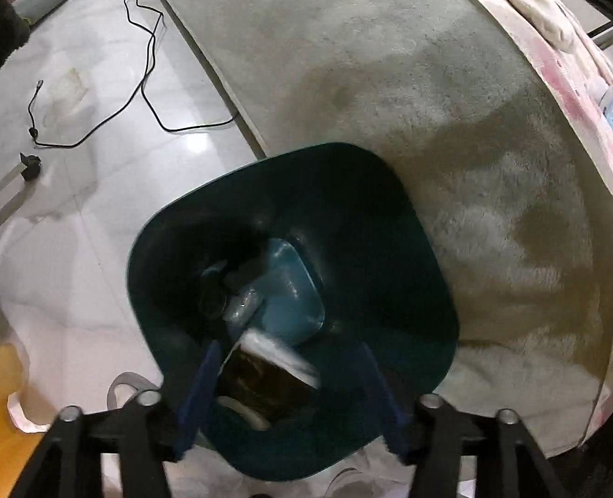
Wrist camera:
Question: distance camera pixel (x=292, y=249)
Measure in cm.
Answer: 45.2cm from the camera.

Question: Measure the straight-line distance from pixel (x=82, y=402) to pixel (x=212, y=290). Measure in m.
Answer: 0.322m

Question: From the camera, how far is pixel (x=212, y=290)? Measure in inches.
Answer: Maybe 16.1in.

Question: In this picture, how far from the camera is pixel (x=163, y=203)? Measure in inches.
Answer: Approximately 16.7in.

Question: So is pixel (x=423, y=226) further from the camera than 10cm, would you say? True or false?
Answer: True.

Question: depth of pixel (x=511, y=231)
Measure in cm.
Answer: I'd estimate 14.9cm.

